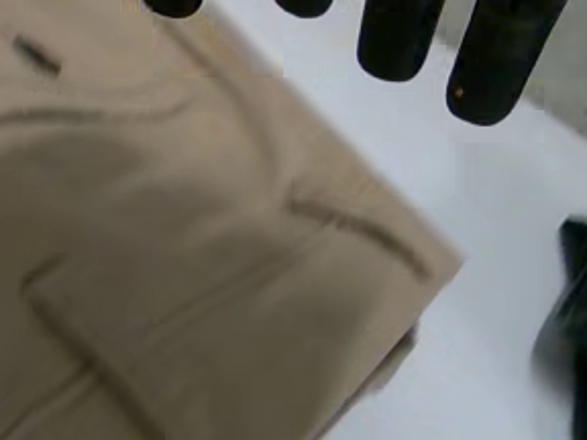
Is the spot at pixel column 555, row 339 more remote from the camera than the spot at pixel column 494, row 198?
A. Yes
B. No

B

What is the depth value of the spot at pixel column 312, row 70?
A. 0.460 metres
B. 0.212 metres
C. 0.098 metres

A

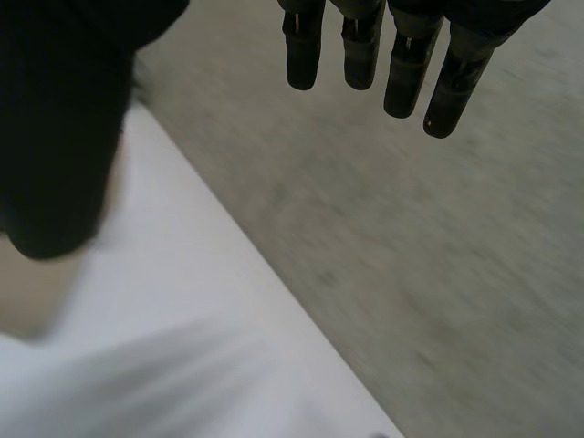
What is the depth value of the spot at pixel column 356, row 319?
A. 0.624 metres
B. 0.402 metres

A

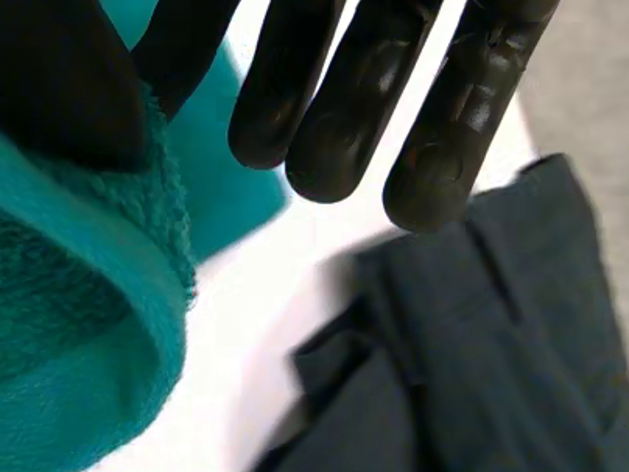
What is the depth value of the spot at pixel column 489, row 429?
A. 0.347 metres
B. 0.247 metres

B

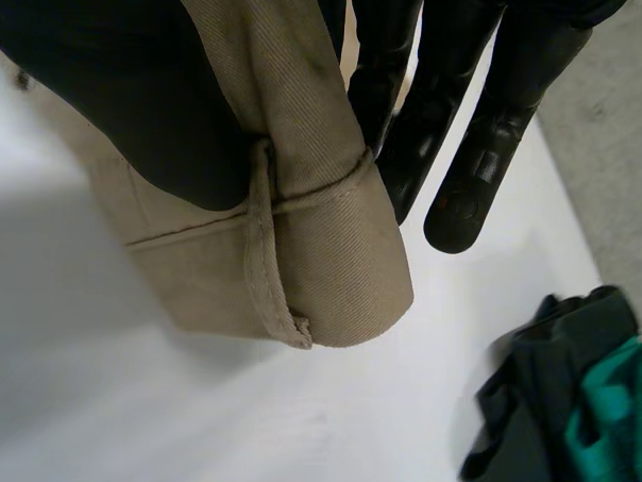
What is the depth value of the spot at pixel column 573, row 346?
A. 0.198 metres
B. 0.331 metres

B

